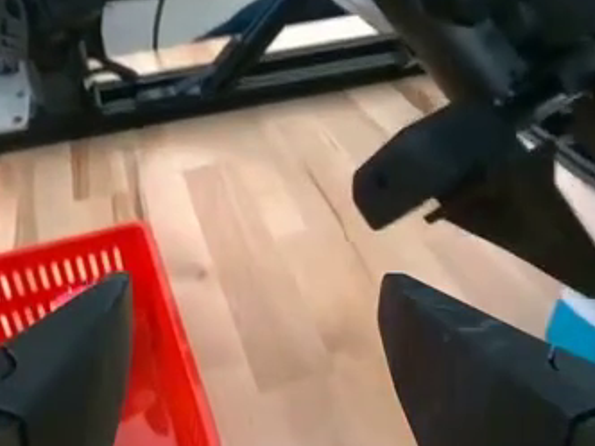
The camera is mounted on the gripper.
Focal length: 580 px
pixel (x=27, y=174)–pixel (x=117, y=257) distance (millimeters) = 188
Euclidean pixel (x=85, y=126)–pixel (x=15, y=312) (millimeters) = 228
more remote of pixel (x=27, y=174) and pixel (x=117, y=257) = pixel (x=27, y=174)
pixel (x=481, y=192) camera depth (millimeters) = 248
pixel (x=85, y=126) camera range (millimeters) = 488
